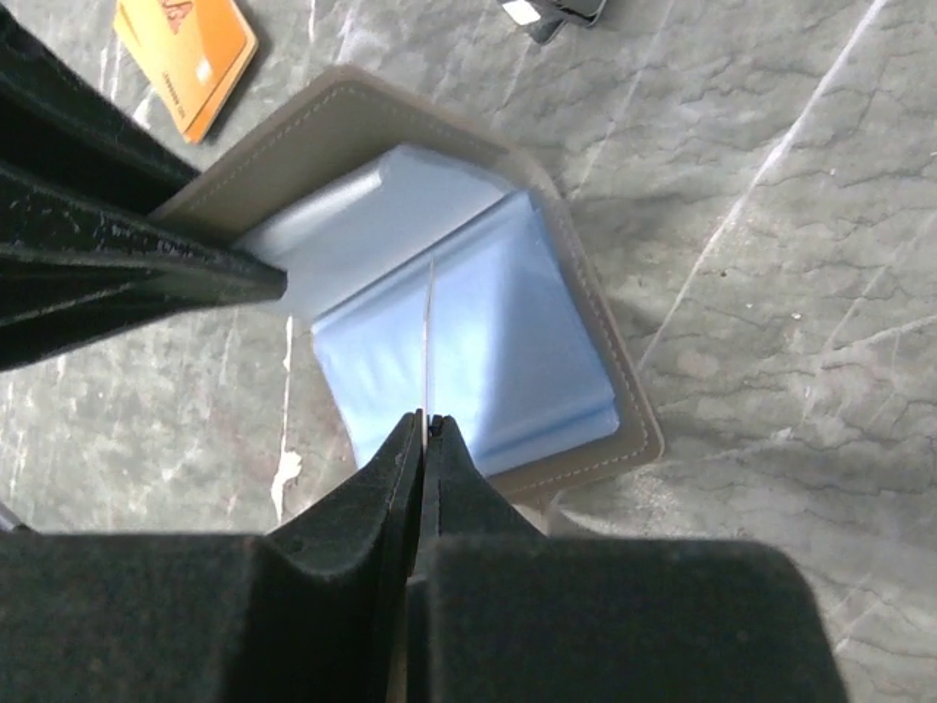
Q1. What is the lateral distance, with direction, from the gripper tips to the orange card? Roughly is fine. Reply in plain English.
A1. Probably 10 cm to the left.

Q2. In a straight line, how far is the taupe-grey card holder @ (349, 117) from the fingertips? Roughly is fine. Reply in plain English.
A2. 7 cm in a straight line.

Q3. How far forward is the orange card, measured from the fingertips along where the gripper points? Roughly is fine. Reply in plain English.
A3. Around 18 cm forward.

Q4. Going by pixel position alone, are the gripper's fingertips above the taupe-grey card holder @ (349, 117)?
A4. No.

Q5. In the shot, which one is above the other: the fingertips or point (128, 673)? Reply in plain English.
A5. The fingertips appear above point (128, 673) in the shot.

